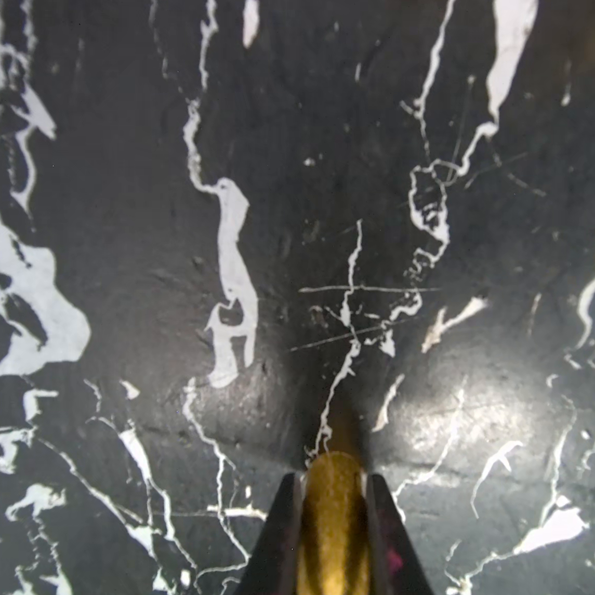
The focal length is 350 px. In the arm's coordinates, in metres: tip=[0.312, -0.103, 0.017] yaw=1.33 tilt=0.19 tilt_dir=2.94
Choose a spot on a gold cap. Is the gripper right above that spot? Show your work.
Gold cap: pixel (333, 523)
Where the gripper would land: (340, 495)
Offset right in the image ≈ -0.002 m
Offset up in the image ≈ 0.007 m (measured in the arm's xy plane; from this camera angle, the point appears below the landing spot)
Image right, in the arm's axes = (cos(yaw), sin(yaw)) = (cos(1.33), sin(1.33)) = (0.238, 0.971)
Image up, in the arm's axes = (-sin(yaw), cos(yaw)) = (-0.971, 0.238)
Move = offset right · image right + offset up · image up = -0.002 · (0.238, 0.971) + 0.007 · (-0.971, 0.238) = (-0.007, 0.000) m
Target = tip + move = (0.312, -0.103) + (-0.007, 0.000) = (0.305, -0.103) m
Length of the move = √((-0.007)² + 0.000²) = 0.007 m
Lined up (within 0.02 m)? 0.007 < 0.02, so yes
